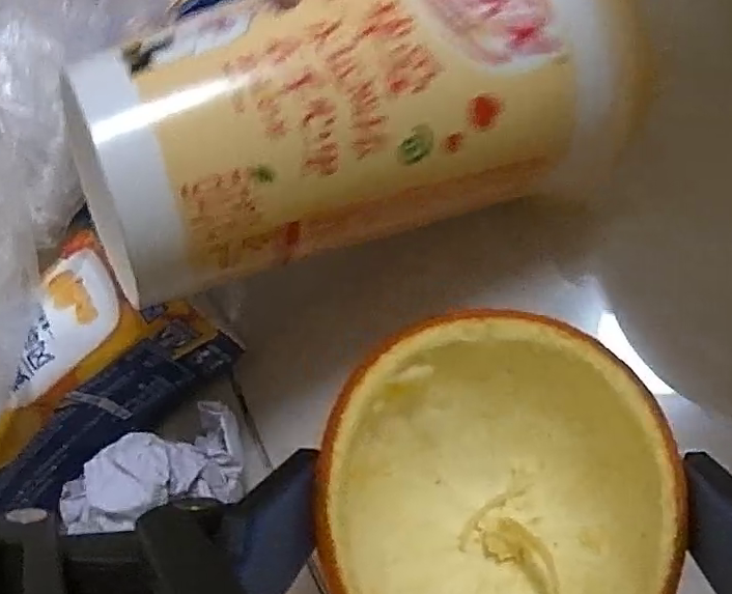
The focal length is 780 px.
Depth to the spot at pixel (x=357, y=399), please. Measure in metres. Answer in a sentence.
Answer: From where the picture was taken, the spot at pixel (x=357, y=399) is about 0.122 m away.
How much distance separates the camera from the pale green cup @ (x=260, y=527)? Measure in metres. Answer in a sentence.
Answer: This image doesn't seem to have a pale green cup in it.
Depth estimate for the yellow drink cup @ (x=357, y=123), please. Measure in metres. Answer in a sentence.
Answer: The yellow drink cup @ (x=357, y=123) lies at roughly 0.157 m from the camera.
